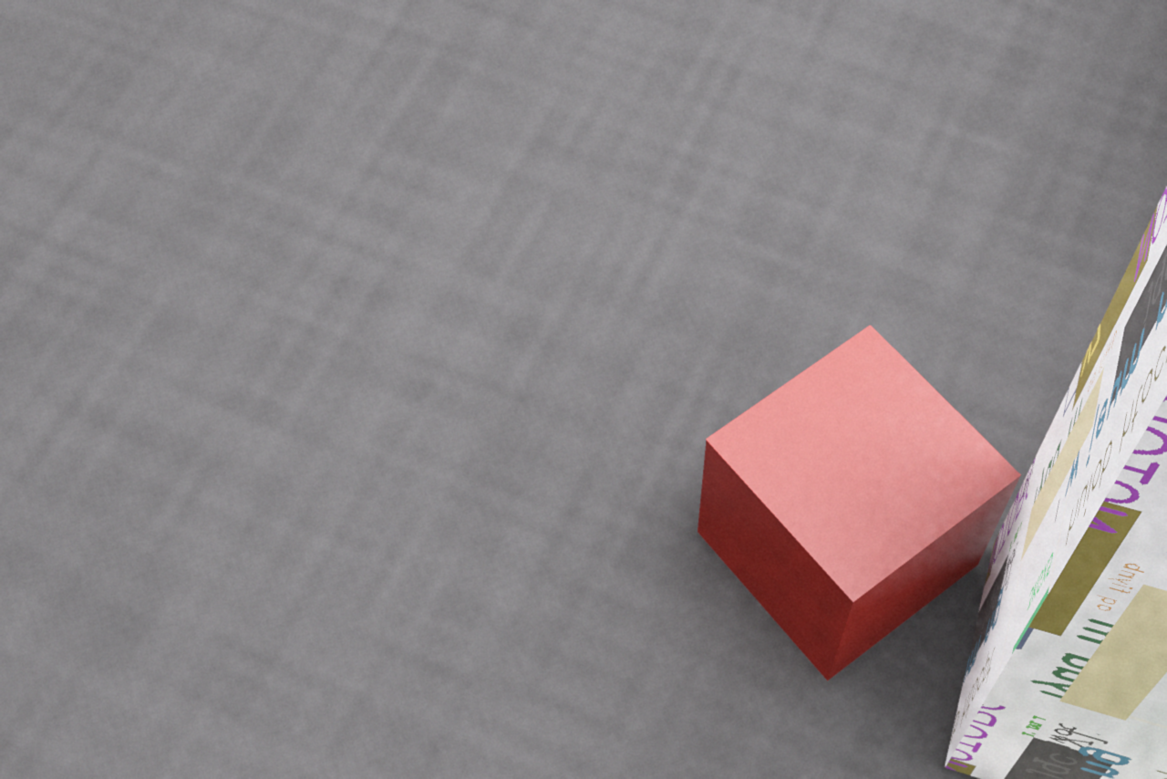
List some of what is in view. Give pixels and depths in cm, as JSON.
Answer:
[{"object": "block", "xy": [851, 499], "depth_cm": 27.6}]

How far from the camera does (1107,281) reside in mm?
343

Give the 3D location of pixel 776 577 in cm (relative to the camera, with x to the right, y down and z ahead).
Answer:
(3.5, 3.4, 29.2)

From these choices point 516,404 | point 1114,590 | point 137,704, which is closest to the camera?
point 1114,590

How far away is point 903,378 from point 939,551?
3.2 centimetres

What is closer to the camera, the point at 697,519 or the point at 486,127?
the point at 697,519

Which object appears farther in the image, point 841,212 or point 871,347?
point 841,212

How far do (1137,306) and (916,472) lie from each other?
0.075 m

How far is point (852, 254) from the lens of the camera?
1.143ft

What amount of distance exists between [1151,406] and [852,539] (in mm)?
98

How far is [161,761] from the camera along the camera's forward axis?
295 mm

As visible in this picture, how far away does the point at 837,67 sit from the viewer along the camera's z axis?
37.5 cm

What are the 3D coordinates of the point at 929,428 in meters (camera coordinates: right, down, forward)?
(0.061, 0.007, 0.282)

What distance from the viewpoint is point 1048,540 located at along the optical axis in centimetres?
23.3

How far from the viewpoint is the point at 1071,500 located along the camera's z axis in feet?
0.724

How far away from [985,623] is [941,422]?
3.8cm

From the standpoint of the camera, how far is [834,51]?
0.377 m

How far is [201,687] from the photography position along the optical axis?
30.2cm
